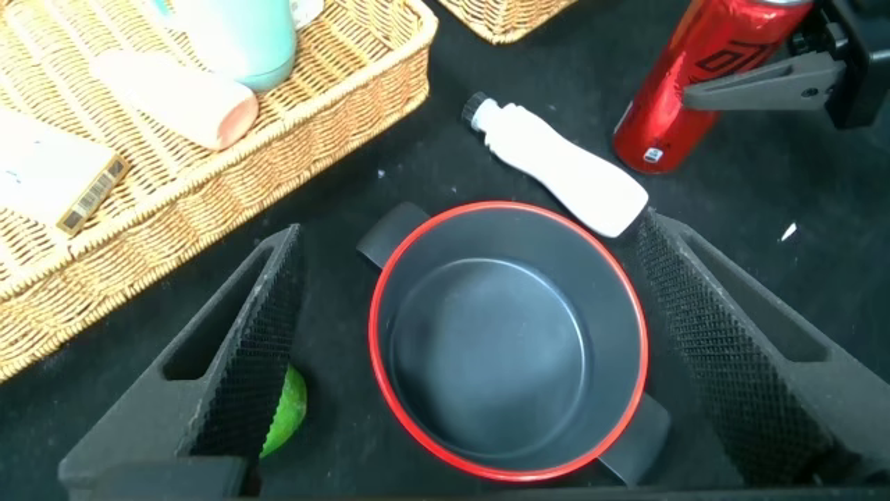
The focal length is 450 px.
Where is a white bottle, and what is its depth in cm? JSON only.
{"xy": [594, 188], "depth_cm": 31.4}
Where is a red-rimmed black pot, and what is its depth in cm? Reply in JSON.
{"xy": [508, 324], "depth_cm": 30.2}
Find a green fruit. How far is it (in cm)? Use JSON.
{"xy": [292, 402], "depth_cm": 23.5}
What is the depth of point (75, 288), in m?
0.25
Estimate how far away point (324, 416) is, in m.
0.27
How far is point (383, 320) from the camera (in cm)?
25.3
